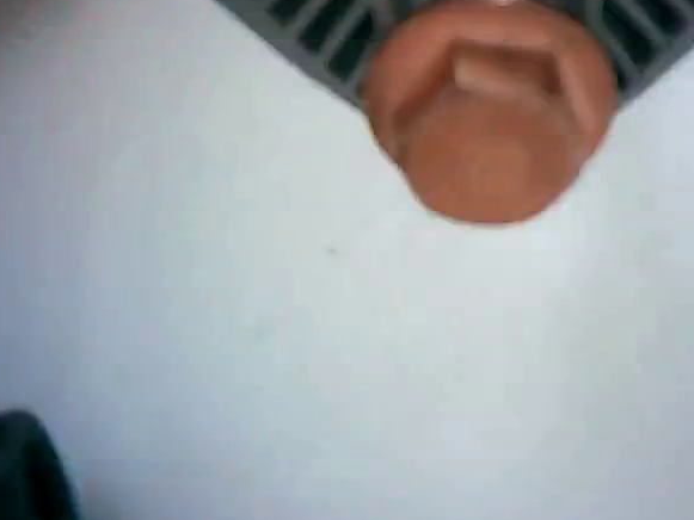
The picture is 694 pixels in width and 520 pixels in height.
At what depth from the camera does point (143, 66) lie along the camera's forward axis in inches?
4.43

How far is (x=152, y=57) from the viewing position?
0.367 feet

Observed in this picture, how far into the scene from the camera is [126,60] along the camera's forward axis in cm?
11.2

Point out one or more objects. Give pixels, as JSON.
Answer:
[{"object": "copper bolt", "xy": [487, 119]}]

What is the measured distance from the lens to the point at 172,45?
11.0cm
